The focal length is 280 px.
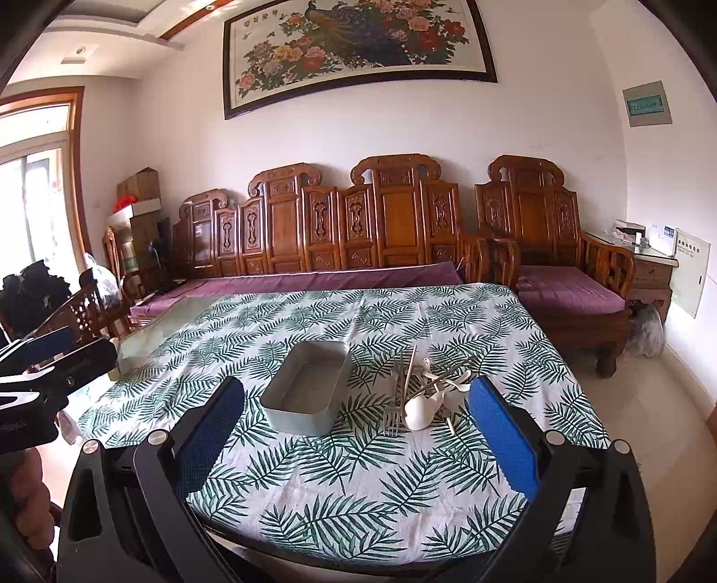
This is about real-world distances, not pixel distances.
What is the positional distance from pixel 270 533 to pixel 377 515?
139 mm

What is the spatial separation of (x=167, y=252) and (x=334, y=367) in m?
2.018

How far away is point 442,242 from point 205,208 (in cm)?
166.3

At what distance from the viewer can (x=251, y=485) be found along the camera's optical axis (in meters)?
0.314

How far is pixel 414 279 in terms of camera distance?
1.312 meters

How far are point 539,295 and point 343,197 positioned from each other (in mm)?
1177

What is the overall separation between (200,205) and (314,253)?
101.8 centimetres

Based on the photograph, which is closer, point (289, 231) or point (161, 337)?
point (161, 337)

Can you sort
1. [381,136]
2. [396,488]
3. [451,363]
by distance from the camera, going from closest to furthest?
[396,488] < [451,363] < [381,136]

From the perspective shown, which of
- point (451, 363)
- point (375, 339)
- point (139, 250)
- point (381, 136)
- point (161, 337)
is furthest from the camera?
point (139, 250)

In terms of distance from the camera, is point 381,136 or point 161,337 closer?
point 161,337

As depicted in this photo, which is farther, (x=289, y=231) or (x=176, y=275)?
(x=176, y=275)

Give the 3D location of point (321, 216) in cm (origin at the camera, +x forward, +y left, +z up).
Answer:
(159.0, 20.9, 51.3)

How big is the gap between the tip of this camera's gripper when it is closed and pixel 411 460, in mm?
296

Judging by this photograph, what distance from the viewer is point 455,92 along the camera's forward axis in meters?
1.215

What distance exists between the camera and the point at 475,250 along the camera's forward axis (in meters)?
1.075

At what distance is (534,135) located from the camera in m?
1.199

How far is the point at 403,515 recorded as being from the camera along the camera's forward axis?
26.4cm

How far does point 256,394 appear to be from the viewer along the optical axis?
0.510 m

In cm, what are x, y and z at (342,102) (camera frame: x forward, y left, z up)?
(136.6, 9.0, 122.3)

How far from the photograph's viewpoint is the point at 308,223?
161.5 cm

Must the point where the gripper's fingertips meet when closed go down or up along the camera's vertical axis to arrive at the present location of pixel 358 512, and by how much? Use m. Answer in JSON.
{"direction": "down", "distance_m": 0.227}

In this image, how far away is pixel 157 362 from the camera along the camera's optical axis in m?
0.625

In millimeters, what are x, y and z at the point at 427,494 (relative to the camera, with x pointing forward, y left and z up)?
(287, -92, -248)

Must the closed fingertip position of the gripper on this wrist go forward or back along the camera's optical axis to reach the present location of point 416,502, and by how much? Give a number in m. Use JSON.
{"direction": "forward", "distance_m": 0.149}

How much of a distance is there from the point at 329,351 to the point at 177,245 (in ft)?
6.437

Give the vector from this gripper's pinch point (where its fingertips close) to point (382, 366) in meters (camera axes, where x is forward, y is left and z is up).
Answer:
(0.431, -0.052, -0.095)
